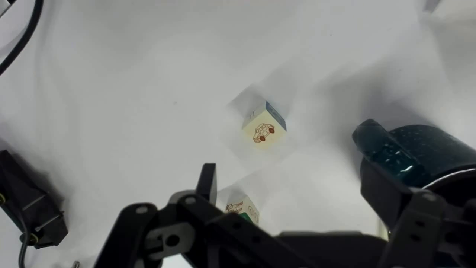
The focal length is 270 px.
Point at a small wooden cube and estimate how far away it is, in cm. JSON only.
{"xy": [265, 124], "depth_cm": 25.6}
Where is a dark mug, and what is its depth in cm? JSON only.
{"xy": [428, 160], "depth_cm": 20.4}
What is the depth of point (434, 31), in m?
0.232
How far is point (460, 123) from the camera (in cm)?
26.3
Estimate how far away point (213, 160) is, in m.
0.306
